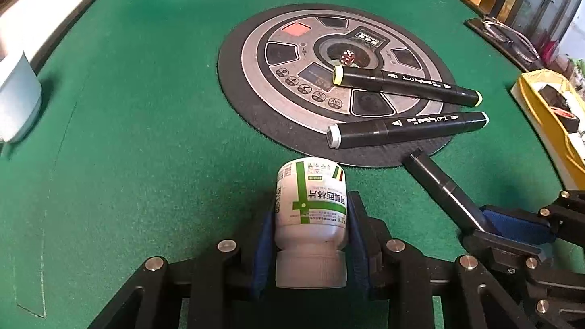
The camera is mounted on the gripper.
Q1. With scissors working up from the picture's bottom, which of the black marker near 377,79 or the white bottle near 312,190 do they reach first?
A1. The white bottle

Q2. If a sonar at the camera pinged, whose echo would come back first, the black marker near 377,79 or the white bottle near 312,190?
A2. The white bottle

